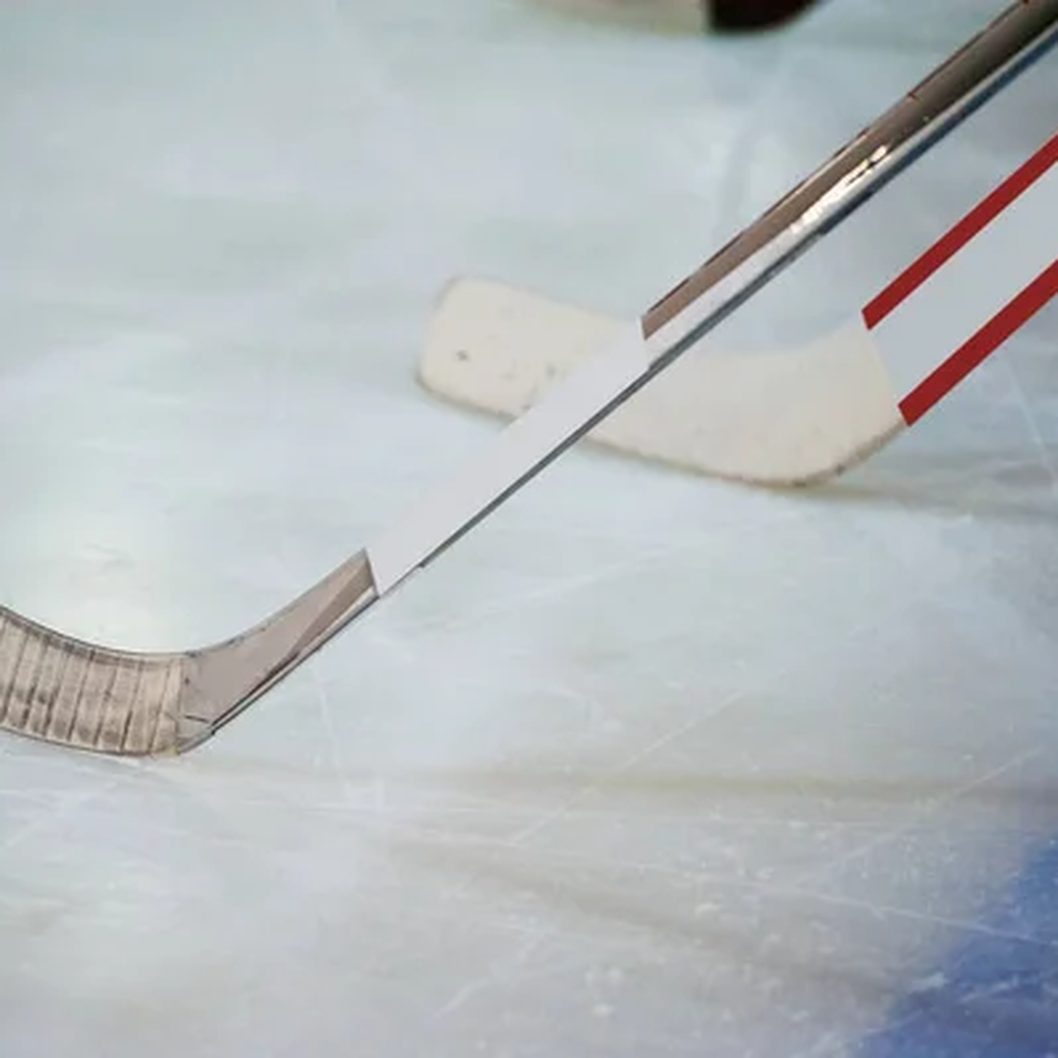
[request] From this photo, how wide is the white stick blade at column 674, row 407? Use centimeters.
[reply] 8.5 cm
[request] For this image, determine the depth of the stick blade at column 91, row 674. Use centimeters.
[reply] 163.4 cm
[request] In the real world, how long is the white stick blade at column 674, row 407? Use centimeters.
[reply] 37.6 cm
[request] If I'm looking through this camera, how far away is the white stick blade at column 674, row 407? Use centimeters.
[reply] 188.2 cm
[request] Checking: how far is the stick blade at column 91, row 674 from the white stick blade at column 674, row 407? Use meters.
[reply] 0.524 m
